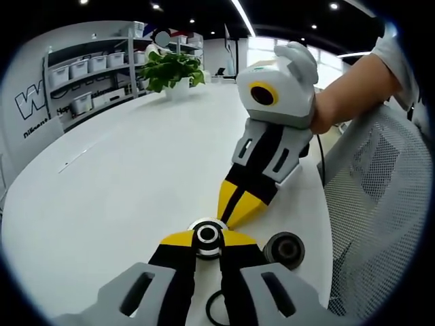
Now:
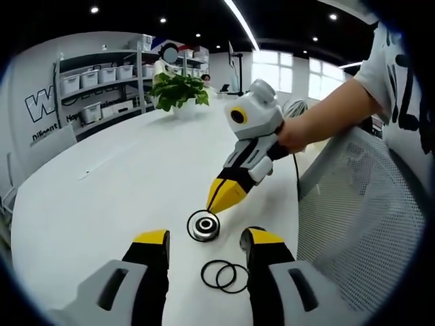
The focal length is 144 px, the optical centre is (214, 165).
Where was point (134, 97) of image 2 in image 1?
[126, 85]
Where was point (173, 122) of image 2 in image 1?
[166, 104]
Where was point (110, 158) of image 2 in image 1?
[92, 146]
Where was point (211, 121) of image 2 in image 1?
[207, 101]
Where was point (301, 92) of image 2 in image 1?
hidden
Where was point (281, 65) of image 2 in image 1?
hidden
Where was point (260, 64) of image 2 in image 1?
[256, 50]
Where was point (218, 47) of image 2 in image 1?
[213, 33]
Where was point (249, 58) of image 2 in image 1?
[244, 44]
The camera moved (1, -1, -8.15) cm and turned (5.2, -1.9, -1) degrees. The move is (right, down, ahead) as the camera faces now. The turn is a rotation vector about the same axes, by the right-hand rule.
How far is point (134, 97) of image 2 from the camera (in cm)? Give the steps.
Same point in image 1: (126, 85)
Lens distortion: too large to triangulate
Depth ≈ 223.4 cm
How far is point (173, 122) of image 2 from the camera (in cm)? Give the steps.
Same point in image 1: (166, 104)
Lens distortion: too large to triangulate
Depth ≈ 77.7 cm
